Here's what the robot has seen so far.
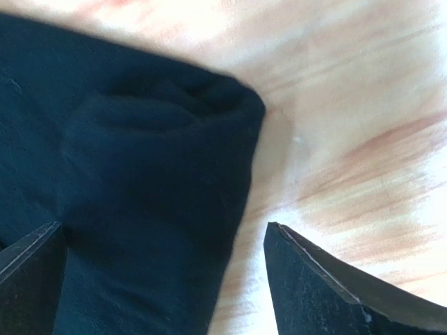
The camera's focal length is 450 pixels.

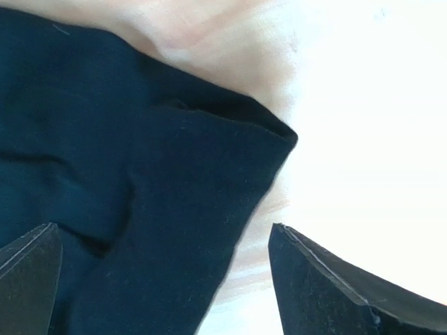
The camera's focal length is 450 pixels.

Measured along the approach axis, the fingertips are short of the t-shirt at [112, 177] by 8 centimeters.
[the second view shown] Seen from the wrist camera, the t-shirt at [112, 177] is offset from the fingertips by 3 centimeters left.
